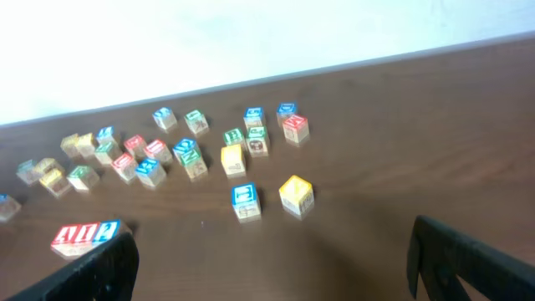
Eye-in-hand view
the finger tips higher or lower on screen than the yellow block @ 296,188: Lower.
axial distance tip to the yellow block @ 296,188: 207mm.
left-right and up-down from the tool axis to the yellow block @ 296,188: 37mm to the right, then 108mm down.
